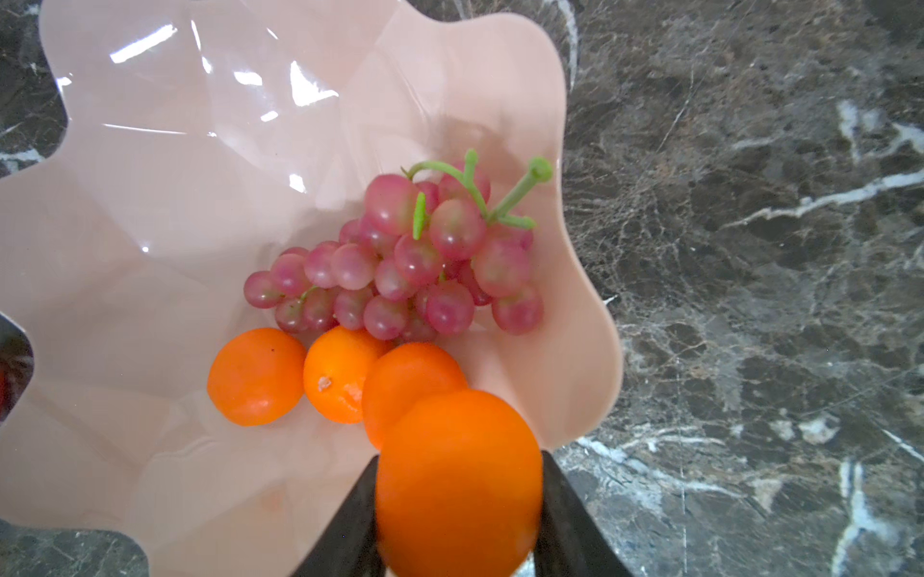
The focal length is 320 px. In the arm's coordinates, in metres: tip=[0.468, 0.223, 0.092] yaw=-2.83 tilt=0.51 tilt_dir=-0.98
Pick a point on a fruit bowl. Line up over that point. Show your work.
Fruit bowl: pixel (242, 111)
Spot straight below the gripper: (458, 469)
Offset right in the image ~ -0.109 m
Offset up in the image ~ 0.129 m
Image right, in the arm's axes = (cos(yaw), sin(yaw)) = (cos(-2.83), sin(-2.83)) = (-0.952, -0.307)
Image up, in the arm's axes = (-sin(yaw), cos(yaw)) = (0.307, -0.952)
Move = offset right * image right + offset up * image up = -0.109 * (-0.952, -0.307) + 0.129 * (0.307, -0.952) = (0.143, -0.089) m
Target = tip + move = (0.468, 0.223) + (0.143, -0.089) = (0.611, 0.134) m
Length of the move = sqrt(0.143**2 + (-0.089)**2) = 0.168 m
Lined up to begin with (within 0.02 m)? 0.168 >= 0.02, so no
